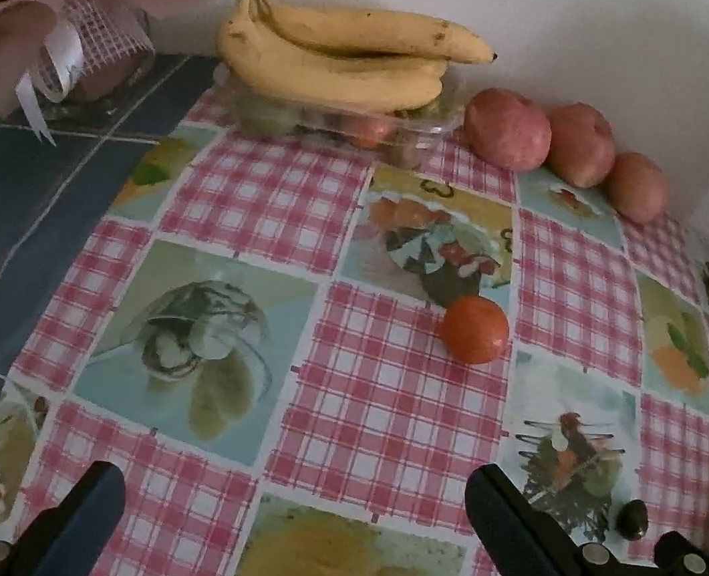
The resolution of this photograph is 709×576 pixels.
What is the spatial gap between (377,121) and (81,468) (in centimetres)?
28.9

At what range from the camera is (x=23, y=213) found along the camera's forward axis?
0.24 metres

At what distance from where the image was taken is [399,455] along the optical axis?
0.655 ft

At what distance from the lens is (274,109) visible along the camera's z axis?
0.28 m

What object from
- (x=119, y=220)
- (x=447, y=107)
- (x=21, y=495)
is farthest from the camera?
(x=447, y=107)

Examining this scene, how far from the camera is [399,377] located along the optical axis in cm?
22.3

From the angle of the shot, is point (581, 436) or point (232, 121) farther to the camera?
point (232, 121)

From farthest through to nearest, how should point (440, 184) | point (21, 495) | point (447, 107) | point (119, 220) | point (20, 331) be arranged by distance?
point (440, 184) → point (447, 107) → point (119, 220) → point (20, 331) → point (21, 495)

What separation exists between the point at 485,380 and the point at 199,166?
0.25 m

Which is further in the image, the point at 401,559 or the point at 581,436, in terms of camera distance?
the point at 581,436

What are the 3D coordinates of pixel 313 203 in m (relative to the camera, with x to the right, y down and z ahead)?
(-0.027, -0.058, 0.276)

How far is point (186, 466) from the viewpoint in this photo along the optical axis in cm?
17.7

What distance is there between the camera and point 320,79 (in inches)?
10.22

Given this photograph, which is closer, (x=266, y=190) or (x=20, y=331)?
(x=20, y=331)

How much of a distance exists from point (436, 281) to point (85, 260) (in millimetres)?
231

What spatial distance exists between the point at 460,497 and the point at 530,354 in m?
0.10

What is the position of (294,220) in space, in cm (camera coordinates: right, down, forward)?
(-3.9, -4.5, 26.6)

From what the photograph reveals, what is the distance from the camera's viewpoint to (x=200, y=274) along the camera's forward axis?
0.24 metres

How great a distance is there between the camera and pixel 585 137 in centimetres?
31.3

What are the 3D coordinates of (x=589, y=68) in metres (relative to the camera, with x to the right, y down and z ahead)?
(0.230, -0.214, 0.305)

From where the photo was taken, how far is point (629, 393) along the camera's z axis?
0.798 ft

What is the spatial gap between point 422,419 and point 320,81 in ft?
0.74

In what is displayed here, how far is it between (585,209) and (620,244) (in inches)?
1.80
